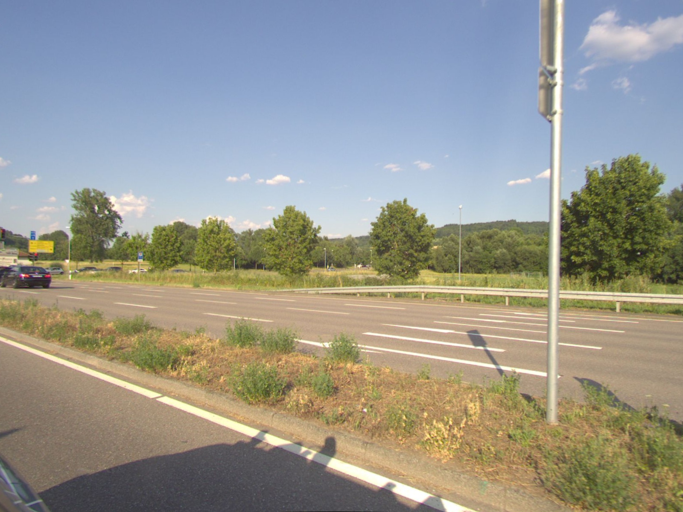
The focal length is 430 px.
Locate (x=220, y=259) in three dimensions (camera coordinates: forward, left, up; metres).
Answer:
(56.91, 16.33, -0.45)

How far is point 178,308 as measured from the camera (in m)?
15.3

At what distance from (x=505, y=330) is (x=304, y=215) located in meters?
39.6

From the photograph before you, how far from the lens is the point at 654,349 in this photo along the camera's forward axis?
8245 millimetres

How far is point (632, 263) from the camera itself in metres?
27.4

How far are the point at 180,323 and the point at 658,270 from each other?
97.5 ft

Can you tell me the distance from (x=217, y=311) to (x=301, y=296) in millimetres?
10376

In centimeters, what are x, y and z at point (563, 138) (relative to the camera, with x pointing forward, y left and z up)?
(314, -162, 83)

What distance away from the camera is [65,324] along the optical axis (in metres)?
8.59

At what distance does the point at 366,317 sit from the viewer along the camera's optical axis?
1356 cm

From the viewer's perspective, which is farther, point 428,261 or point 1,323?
point 428,261

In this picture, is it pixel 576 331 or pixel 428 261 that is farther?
pixel 428 261

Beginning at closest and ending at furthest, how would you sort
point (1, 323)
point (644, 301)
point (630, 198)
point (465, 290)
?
point (1, 323) < point (644, 301) < point (465, 290) < point (630, 198)

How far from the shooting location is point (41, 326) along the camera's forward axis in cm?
871

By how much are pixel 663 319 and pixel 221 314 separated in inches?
579

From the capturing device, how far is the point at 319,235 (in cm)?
4796

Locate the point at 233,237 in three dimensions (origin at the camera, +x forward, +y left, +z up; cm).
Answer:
(5822, 1483, 240)

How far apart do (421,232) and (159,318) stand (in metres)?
28.9

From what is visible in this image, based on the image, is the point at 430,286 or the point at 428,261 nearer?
the point at 430,286

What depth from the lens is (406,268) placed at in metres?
37.6

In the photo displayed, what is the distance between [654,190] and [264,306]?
24.1 metres

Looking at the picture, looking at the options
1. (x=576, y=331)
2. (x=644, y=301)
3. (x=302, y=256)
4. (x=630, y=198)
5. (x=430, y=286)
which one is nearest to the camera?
(x=576, y=331)

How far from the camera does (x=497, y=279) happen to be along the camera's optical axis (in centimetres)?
2217
